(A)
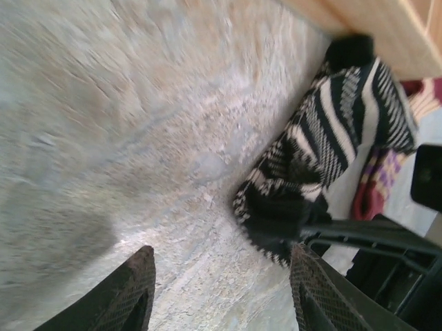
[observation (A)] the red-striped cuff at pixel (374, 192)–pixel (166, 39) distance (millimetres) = 256
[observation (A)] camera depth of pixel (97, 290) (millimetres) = 63
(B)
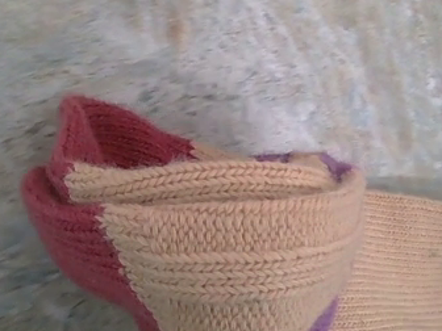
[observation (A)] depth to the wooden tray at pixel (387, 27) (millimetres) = 163
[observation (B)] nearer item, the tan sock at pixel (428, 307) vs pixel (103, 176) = pixel (103, 176)
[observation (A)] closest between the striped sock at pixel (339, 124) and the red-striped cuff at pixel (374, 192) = striped sock
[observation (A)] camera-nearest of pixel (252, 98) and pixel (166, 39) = pixel (166, 39)
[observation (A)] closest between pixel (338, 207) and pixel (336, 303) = pixel (336, 303)
